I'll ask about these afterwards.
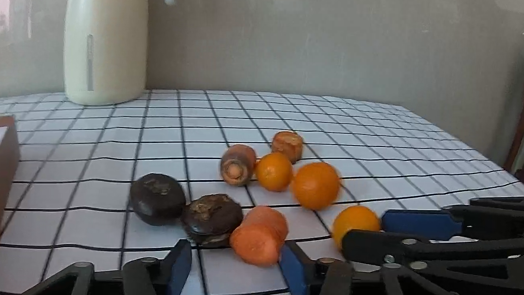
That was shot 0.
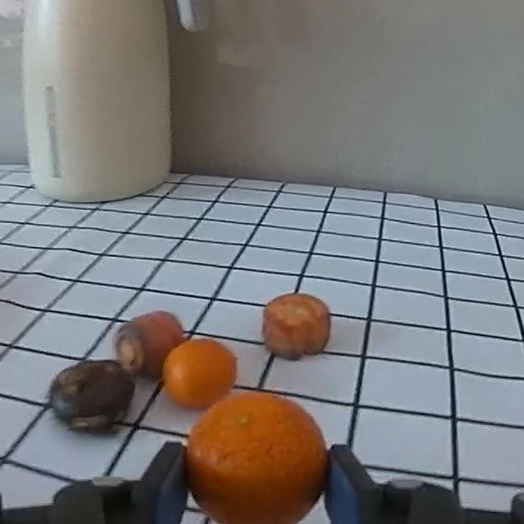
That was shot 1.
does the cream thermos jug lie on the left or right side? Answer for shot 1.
left
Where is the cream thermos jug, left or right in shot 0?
left
